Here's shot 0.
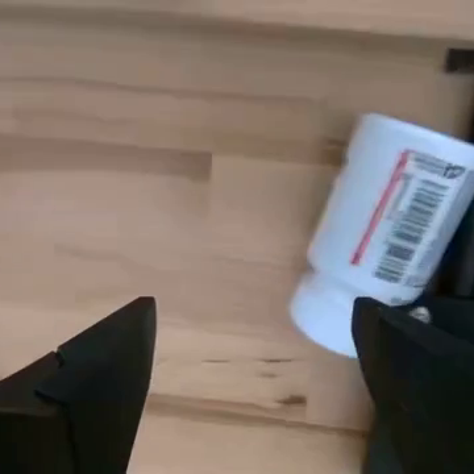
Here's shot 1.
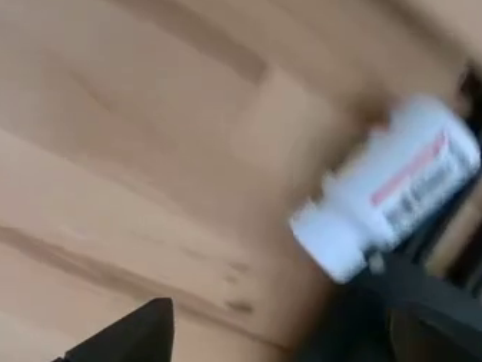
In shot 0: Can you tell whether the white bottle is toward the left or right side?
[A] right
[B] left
A
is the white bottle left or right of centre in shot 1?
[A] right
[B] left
A
